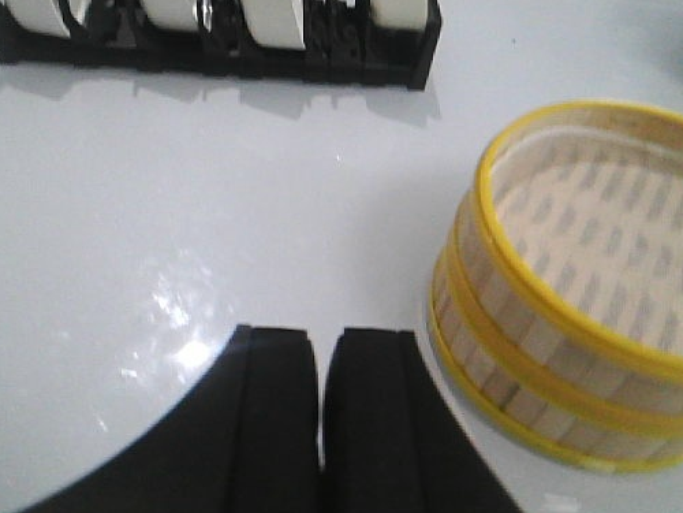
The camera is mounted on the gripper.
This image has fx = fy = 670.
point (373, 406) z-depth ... 3.7 in
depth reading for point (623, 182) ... 18.3 in
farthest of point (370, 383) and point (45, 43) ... point (45, 43)
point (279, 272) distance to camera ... 19.6 in
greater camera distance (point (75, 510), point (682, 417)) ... point (682, 417)
